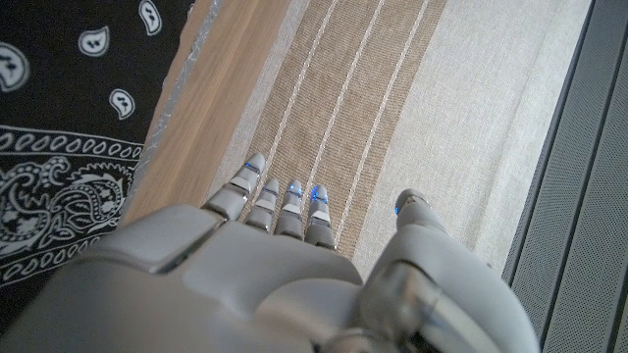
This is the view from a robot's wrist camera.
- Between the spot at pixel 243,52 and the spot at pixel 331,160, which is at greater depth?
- The spot at pixel 331,160
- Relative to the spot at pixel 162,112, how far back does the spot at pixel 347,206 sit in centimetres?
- Approximately 30.9 centimetres
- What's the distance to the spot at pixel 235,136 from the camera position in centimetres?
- Approximately 50.5 centimetres
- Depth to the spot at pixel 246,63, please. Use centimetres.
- Approximately 41.6 centimetres
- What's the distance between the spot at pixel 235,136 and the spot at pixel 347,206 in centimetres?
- Approximately 30.8 centimetres
